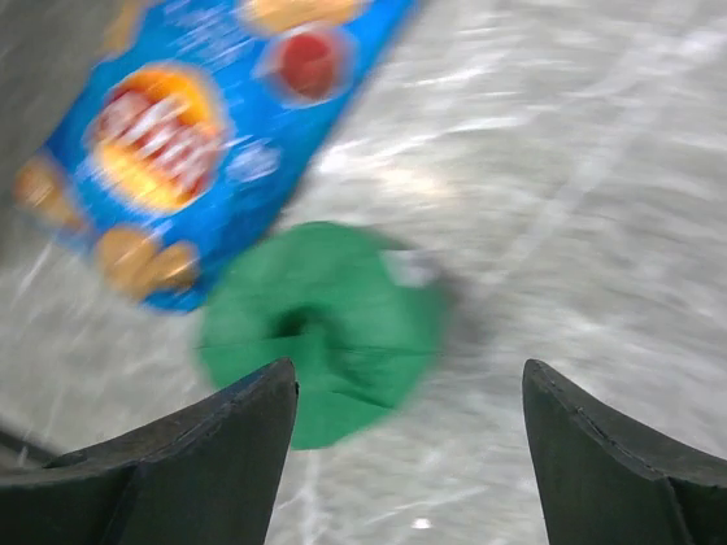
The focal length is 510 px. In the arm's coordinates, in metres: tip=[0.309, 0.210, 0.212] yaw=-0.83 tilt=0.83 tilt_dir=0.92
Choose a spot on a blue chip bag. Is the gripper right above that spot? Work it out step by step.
Blue chip bag: pixel (197, 123)
Spot straight below the gripper: (479, 316)
Error right in the image ≈ -0.187 m
Error up in the image ≈ 0.132 m
Image right, in the arm's axes = (cos(yaw), sin(yaw)) = (cos(-0.83), sin(-0.83)) = (0.675, -0.738)
Image up, in the arm's axes = (-sin(yaw), cos(yaw)) = (0.738, 0.675)
Move = error right × image right + error up × image up = -0.187 × (0.675, -0.738) + 0.132 × (0.738, 0.675) = (-0.029, 0.227) m
New position = tip + move = (0.309, 0.210) + (-0.029, 0.227) = (0.280, 0.437) m
Distance to move = √((-0.029)² + 0.227²) = 0.229 m
Lined up (within 0.02 m)? 0.229 ≥ 0.02, so no
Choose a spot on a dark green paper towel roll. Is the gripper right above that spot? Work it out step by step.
Dark green paper towel roll: pixel (332, 297)
Spot straight below the gripper: (479, 316)
Error right in the image ≈ -0.057 m
Error up in the image ≈ 0.018 m
Image right, in the arm's axes = (cos(yaw), sin(yaw)) = (cos(-0.83), sin(-0.83)) = (0.675, -0.738)
Image up, in the arm's axes = (-sin(yaw), cos(yaw)) = (0.738, 0.675)
Move = error right × image right + error up × image up = -0.057 × (0.675, -0.738) + 0.018 × (0.738, 0.675) = (-0.025, 0.054) m
New position = tip + move = (0.309, 0.210) + (-0.025, 0.054) = (0.284, 0.264) m
Distance to move = √((-0.025)² + 0.054²) = 0.060 m
Lined up (within 0.02 m)? 0.060 ≥ 0.02, so no
